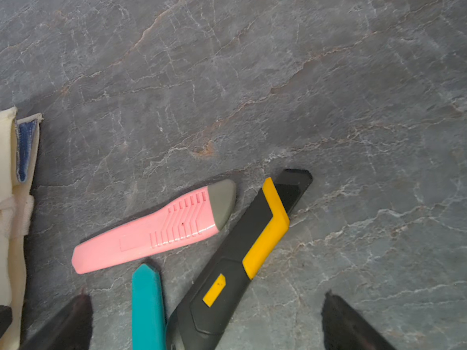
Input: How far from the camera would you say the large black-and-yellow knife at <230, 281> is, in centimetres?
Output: ~17.7 cm
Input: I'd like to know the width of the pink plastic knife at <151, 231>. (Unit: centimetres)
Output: ~2.9 cm
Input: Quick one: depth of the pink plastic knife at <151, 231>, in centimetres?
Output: ~21.0 cm
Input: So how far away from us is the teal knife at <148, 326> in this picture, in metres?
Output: ~0.197 m
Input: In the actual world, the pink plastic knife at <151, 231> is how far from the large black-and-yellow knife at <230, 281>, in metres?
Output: ~0.071 m
